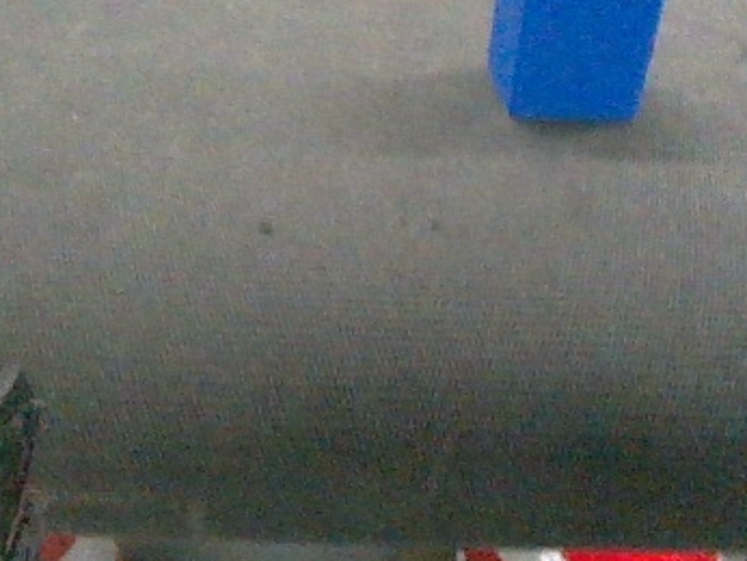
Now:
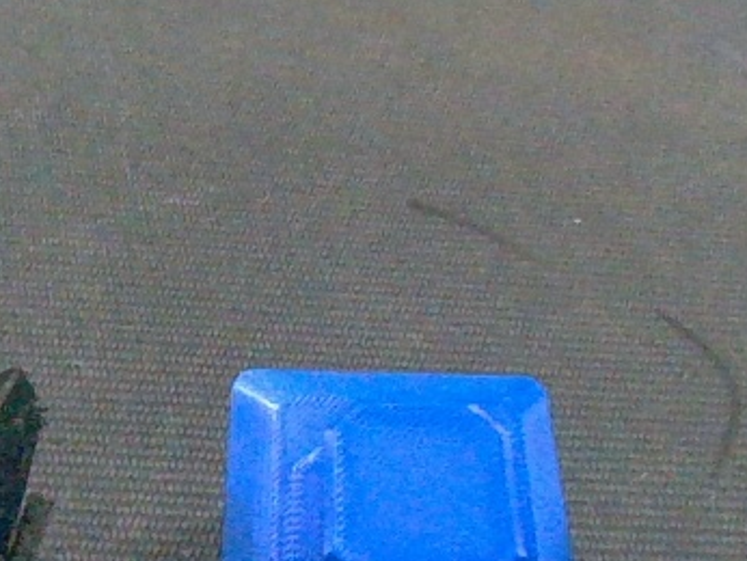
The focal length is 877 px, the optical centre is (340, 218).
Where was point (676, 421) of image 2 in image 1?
[733, 43]
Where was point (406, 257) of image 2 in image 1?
hidden
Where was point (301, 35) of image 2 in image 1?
out of view
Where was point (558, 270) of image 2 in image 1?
hidden
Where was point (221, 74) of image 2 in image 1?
out of view
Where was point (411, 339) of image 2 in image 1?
hidden
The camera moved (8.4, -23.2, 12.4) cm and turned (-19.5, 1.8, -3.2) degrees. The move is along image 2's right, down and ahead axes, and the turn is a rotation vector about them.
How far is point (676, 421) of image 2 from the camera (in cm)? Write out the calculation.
Same point in image 1: (733, 43)
Lens distortion: small
With the camera's turn undone = (733, 43) rotated by (19.5, -1.8, 3.2) degrees = (770, -273)
Parallax in y = -273 - 421 = -694 px
Pixels from centre = -273 - 218 = -491 px
Depth = (focal length × move down - pixels from centre × move ahead) / parallax = (877 × (-23.2) - (-491) × 12.4) / (-694) = (-20346.4 - (-6088.4)) / (-694) = -14258 / (-694) = 20.5 cm
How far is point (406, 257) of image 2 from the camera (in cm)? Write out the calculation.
Same point in image 1: hidden, so can't triangulate
Depth by eye ≈ 22.6 cm
